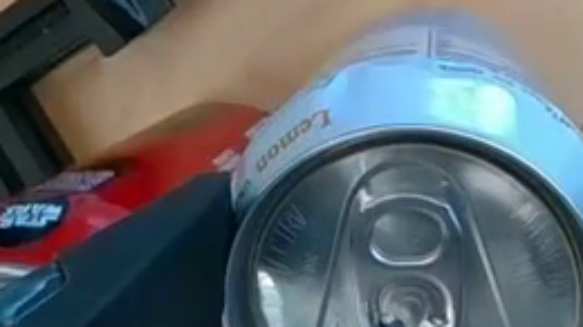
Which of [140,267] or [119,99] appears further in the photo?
[119,99]

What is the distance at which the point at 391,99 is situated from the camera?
0.327ft

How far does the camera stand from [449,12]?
21.1 cm

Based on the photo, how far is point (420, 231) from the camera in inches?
4.01

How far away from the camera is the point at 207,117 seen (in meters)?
0.209

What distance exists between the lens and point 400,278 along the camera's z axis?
0.104 meters

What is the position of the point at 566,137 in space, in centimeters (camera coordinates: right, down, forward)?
(3.9, -0.4, 10.2)

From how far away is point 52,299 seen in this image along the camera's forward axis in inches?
2.80

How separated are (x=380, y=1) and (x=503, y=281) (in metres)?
0.131

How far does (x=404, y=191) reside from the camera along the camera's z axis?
0.330 ft

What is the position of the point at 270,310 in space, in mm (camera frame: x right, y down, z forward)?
(-3, 21, 109)

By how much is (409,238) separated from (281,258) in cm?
1.9

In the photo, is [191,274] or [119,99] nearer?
[191,274]

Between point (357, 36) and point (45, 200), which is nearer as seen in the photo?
point (45, 200)

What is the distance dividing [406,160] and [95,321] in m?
0.048

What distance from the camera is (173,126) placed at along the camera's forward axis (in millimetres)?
201
